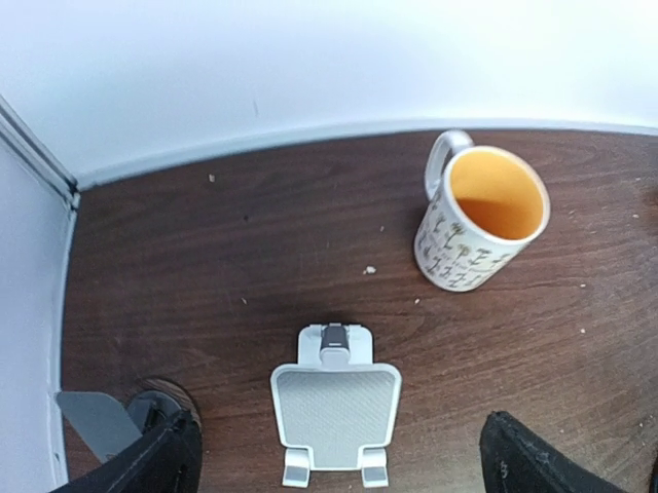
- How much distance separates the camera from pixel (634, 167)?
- 41.3cm.
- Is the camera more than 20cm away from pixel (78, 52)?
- Yes.
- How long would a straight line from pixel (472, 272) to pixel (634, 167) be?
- 43.1cm.
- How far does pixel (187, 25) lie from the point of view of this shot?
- 26.1cm.
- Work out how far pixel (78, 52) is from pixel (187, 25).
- 12.3cm.
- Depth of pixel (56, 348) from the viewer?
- 30.3cm.
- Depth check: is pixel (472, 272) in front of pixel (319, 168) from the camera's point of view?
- Yes.
